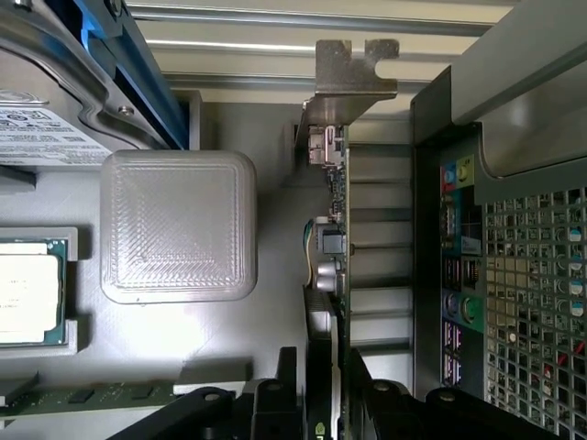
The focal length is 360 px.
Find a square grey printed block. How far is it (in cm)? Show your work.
Pixel: (179, 225)
Edge pixels: (100, 227), (257, 227)
Span in the image = 257 - 100 = 157 px
Real span ≈ 2.8 cm
Depth = focal length × real span / span in the image = 360 × 2.8 / 157 = 6.4 cm
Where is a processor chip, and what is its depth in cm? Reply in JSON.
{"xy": [27, 297], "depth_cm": 17.3}
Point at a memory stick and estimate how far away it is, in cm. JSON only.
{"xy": [83, 397], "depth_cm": 17.4}
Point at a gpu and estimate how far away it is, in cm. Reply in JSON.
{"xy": [338, 230], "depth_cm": 13.1}
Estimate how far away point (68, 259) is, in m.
0.180
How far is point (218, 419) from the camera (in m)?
0.095
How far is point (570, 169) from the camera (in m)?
0.120
